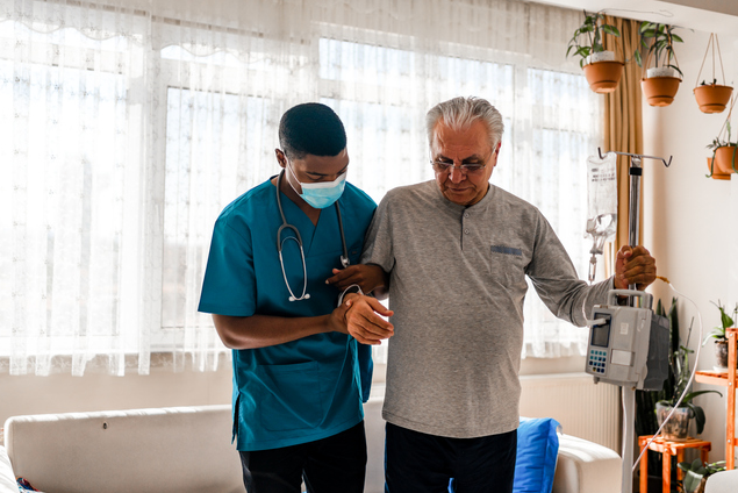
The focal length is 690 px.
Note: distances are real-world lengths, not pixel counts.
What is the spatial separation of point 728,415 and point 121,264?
2.95 metres

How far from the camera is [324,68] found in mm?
3503

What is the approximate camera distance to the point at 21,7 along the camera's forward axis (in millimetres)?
2940

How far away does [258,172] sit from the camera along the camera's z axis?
11.0 feet

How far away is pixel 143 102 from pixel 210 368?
125cm

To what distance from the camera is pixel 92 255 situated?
121 inches

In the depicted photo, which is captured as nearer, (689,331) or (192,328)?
(192,328)

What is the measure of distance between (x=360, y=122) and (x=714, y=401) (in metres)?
2.59

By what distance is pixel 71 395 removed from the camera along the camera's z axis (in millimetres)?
3067

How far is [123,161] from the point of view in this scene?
311 centimetres

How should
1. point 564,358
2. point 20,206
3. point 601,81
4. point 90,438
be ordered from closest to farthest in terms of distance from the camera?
point 90,438 < point 20,206 < point 601,81 < point 564,358

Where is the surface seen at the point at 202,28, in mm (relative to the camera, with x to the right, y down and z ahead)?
(-777, -1019, 3256)

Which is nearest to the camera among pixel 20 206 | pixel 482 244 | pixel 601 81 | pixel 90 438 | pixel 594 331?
pixel 594 331

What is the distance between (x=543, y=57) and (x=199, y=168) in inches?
83.1

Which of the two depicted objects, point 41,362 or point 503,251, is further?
point 41,362

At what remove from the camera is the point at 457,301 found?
1547 millimetres

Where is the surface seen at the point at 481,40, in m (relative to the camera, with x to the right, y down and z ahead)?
(0.63, -1.15, 3.88)

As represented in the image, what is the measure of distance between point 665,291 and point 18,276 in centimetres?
357

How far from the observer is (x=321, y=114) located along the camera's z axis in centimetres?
147

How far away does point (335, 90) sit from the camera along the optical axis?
3504 mm

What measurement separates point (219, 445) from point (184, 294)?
84 cm

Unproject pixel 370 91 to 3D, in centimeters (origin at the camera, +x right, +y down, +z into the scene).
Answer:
(1, -81, 361)

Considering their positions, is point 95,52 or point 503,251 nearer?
point 503,251
